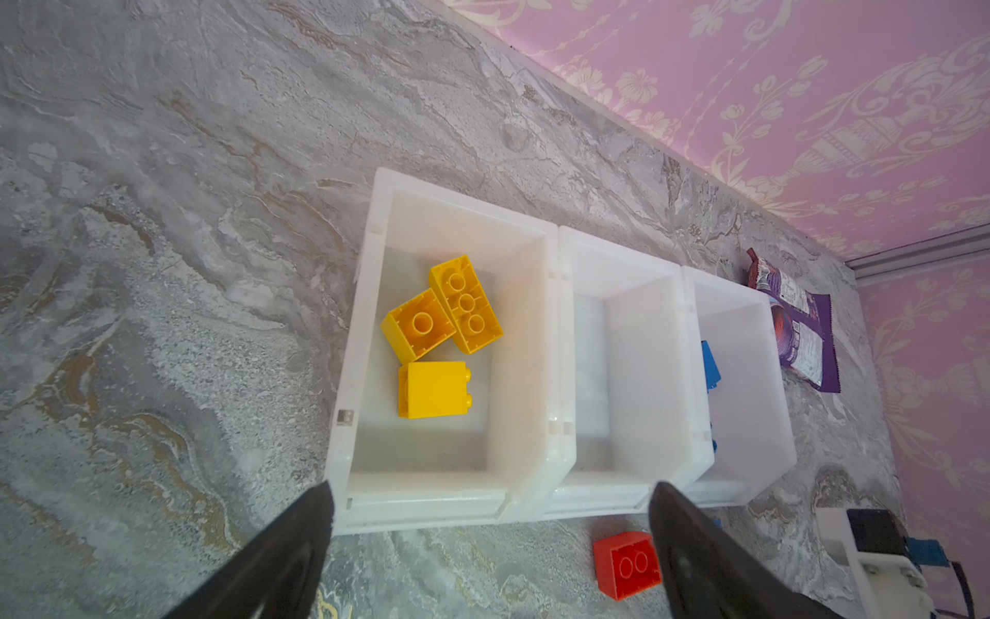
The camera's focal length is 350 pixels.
- In image coordinates where x increases rightward, what sign, negative or positive, does the horizontal displacement from the yellow lego at column 455, row 284 to the red lego at column 627, row 566 have?
= positive
- If the gripper shifted slightly right, as seen from its camera, would its distance to the red lego at column 627, row 566 become larger or smaller?
= smaller
